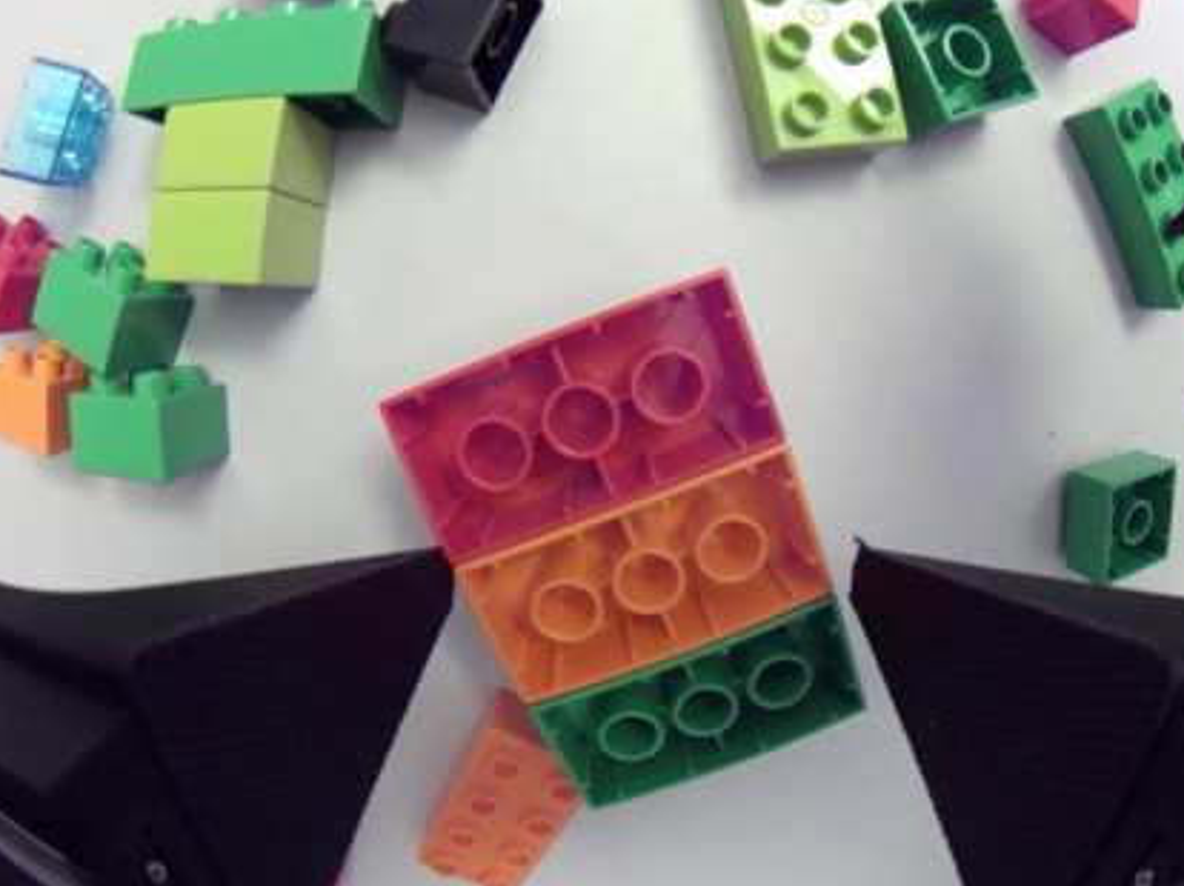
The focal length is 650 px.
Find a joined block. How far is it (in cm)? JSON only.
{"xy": [616, 404], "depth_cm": 10.8}
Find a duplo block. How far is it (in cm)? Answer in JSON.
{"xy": [719, 704], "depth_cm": 12.2}
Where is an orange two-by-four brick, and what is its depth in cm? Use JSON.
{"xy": [510, 801], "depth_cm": 14.2}
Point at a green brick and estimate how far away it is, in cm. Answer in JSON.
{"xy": [1125, 138], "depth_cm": 13.1}
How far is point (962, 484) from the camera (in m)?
0.159
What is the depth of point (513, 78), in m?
0.136
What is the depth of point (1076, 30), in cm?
13.2
